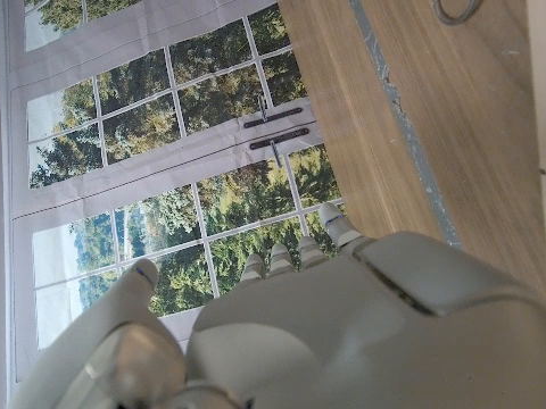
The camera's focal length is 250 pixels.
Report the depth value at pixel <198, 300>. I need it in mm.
485

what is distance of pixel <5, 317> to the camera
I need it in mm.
475

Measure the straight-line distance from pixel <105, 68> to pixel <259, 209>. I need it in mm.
521

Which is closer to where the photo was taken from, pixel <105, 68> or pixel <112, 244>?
pixel <112, 244>

